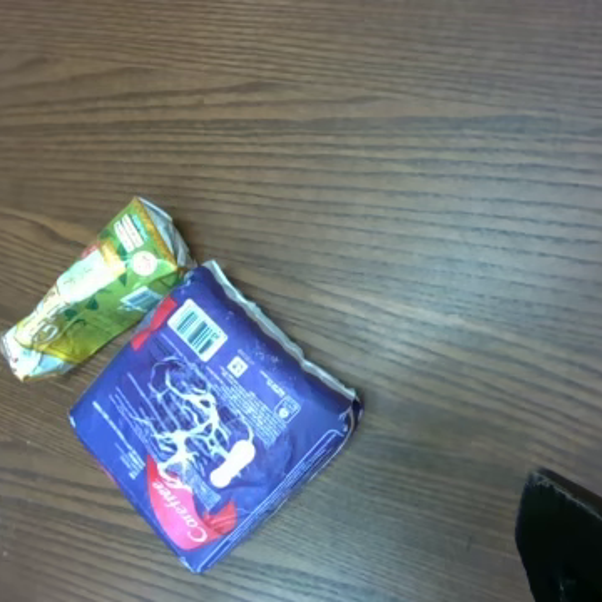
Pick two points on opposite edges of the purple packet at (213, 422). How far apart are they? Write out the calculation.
Physical size ≈ 12.1 cm
Opposite edges: (130, 339), (286, 495)
Apparent size = √((286 − 130)² + (495 − 339)²) = 221 px
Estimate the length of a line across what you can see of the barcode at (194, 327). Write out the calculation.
Physical size ≈ 3.1 cm
Opposite edges: (177, 310), (216, 349)
Apparent size = √((216 − 177)² + (349 − 310)²) = 55 px
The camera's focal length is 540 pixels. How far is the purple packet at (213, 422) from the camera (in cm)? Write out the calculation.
Distance = focal length × physical size / apparent size = 540 × 12.1 / 221 = 29.6 cm
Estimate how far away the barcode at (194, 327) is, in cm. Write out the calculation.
Distance = focal length × physical size / apparent size = 540 × 3.1 / 55 = 30.4 cm
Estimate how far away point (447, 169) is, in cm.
31.7
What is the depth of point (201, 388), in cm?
29.1
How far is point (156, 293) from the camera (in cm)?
33.0
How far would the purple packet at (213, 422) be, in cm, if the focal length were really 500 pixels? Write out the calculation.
Distance = focal length × physical size / apparent size = 500 × 12.1 / 221 = 27.4 cm
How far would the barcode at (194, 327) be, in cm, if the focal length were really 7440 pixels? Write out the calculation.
Distance = focal length × physical size / apparent size = 7440 × 3.1 / 55 = 419.3 cm
